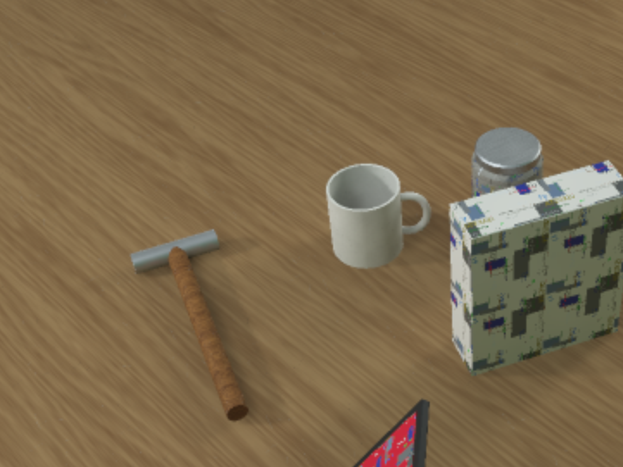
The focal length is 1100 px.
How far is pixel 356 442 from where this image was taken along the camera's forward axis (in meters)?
1.18

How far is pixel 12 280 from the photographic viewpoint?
56.46 inches

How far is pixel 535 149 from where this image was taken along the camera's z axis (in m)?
1.30

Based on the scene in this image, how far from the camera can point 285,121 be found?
1.63 m

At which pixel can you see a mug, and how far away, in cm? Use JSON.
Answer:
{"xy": [370, 228], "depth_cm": 133.8}

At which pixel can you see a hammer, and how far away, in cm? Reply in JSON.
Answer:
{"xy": [197, 311], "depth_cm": 132.2}

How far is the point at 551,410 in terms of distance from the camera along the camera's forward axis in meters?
1.19

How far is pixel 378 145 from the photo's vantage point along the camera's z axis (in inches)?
61.69

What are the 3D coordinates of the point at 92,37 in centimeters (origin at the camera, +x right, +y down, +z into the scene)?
(-36.2, -32.6, 186.1)

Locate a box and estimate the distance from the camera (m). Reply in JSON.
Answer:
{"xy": [539, 266], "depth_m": 1.149}

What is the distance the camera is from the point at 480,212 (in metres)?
1.12

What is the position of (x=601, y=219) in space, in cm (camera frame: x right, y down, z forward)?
(30.1, -1.5, 113.1)

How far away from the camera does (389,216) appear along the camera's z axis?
1.34 metres
